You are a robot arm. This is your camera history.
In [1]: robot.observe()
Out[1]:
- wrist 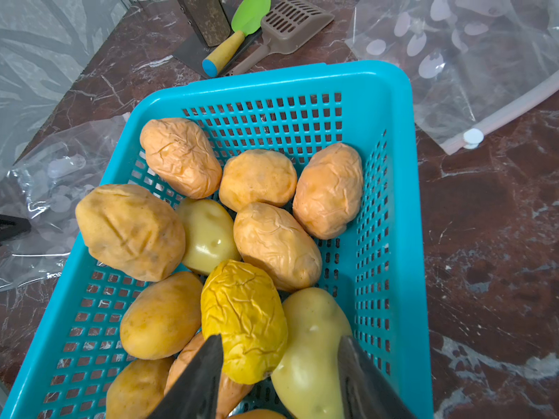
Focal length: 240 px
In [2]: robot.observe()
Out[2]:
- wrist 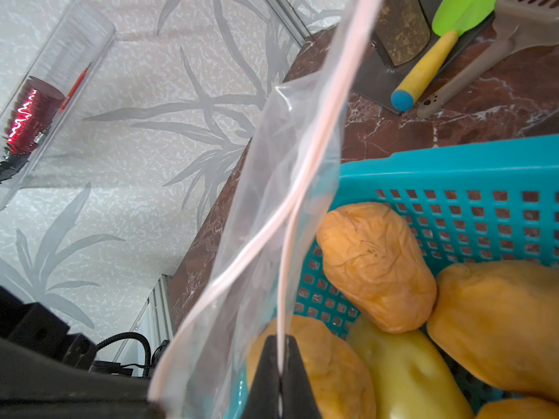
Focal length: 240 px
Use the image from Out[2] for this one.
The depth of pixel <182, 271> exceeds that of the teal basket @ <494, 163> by 0.460 m.
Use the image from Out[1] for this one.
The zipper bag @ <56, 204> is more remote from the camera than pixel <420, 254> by 0.266 m.
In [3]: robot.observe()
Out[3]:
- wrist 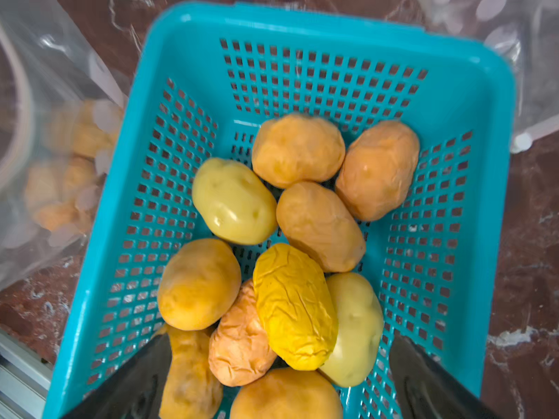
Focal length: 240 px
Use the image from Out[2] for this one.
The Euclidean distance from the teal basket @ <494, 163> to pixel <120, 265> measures 0.728 m.
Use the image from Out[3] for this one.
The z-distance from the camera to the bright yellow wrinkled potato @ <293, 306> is 0.160 m.
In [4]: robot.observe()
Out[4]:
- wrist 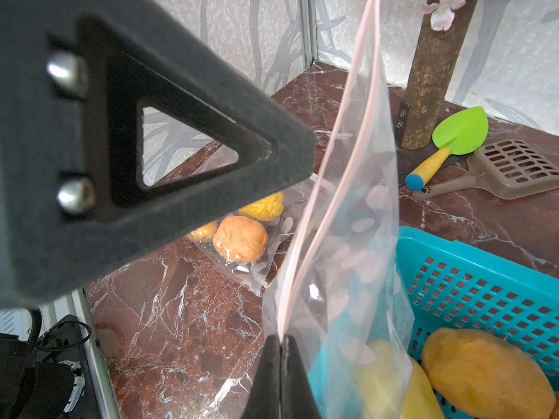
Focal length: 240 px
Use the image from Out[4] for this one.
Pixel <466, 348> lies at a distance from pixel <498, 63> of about 0.445 m.
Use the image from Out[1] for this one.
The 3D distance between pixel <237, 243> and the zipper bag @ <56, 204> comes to 0.385 m.
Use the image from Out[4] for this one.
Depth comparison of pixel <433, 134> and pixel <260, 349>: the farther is pixel <433, 134>.
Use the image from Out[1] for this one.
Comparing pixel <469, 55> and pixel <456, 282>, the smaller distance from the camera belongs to pixel <456, 282>.
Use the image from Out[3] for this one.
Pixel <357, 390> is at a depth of 0.226 m.
